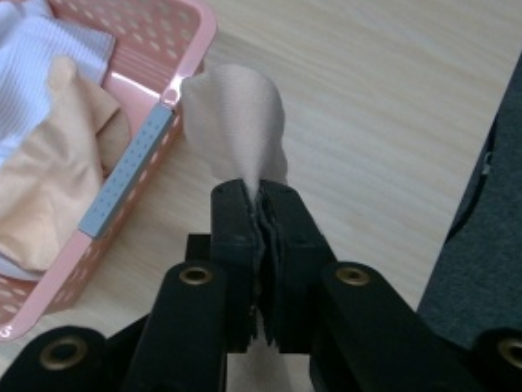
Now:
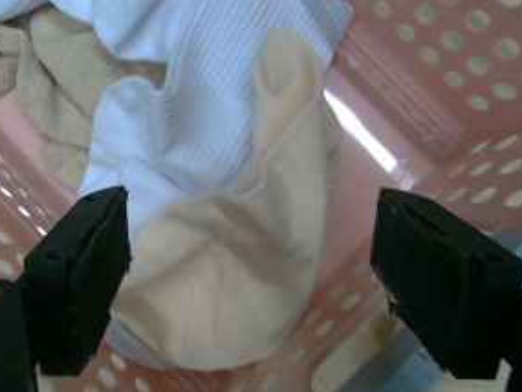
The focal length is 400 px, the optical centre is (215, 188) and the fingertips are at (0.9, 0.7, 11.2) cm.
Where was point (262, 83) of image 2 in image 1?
[49, 86]
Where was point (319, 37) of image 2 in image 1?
[95, 56]
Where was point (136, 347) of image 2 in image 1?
[12, 268]
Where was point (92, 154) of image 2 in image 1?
out of view
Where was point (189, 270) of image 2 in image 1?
[37, 210]
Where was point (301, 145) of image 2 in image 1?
[66, 106]
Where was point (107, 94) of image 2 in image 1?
out of view
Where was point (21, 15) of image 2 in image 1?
out of view
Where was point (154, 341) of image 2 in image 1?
[20, 258]
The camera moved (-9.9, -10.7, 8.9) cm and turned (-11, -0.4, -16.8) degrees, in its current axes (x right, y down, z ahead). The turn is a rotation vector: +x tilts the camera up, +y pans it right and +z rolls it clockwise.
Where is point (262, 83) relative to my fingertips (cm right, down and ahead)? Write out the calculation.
Match in image 1: (49, 86)
Lens distortion: small
Without the rotation = (49, 86) rotated by (11, 0.4, 16.8) degrees = (90, -48)
Parallax in x = 90 - 262 = -172 px
Pixels from centre = 90 - 215 = -125 px
Depth = (focal length * move right - pixels from centre * move ahead) / parallax = (400 * (-9.9) - (-125) * 8.9) / (-172) = (-3960 - (-1112.5)) / (-172) = -2847.5 / (-172) = 16.6 cm
Right of the camera = (x - centre x) * depth / focal length = (262 - 215) * 16.6 / 400 = 2.0 cm
Down from the camera = (y - centre y) * depth / focal length = (83 - 188) * 16.6 / 400 = -4.4 cm
From the fingertips = (right, down, depth) - fingertips = (2.0, -4.4, 16.6) - (0.9, 0.7, 11.2) = (1.1, -5.1, 5.4) cm
Between the fingers? no
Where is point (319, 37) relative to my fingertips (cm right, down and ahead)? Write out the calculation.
Match in image 1: (95, 56)
Lens distortion: small
Without the rotation = (95, 56) rotated by (11, 0.4, 16.8) degrees = (146, -68)
Parallax in x = 146 - 319 = -173 px
Pixels from centre = 146 - 215 = -69 px
Depth = (focal length * move right - pixels from centre * move ahead) / parallax = (400 * (-9.9) - (-69) * 8.9) / (-173) = (-3960 - (-614.1)) / (-173) = -3345.9 / (-173) = 19.3 cm
Right of the camera = (x - centre x) * depth / focal length = (319 - 215) * 19.3 / 400 = 5.0 cm
Down from the camera = (y - centre y) * depth / focal length = (37 - 188) * 19.3 / 400 = -7.3 cm
From the fingertips = (right, down, depth) - fingertips = (5.0, -7.3, 19.3) - (0.9, 0.7, 11.2) = (4.1, -8.0, 8.1) cm
Between the fingers? no
